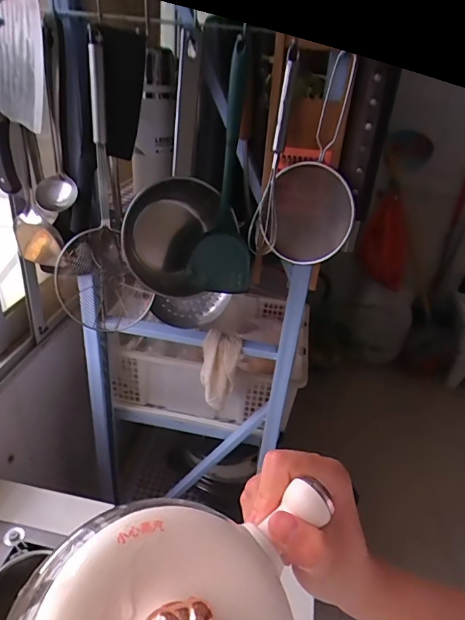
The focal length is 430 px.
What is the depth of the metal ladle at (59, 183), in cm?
59.3
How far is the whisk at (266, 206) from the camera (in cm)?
56.8
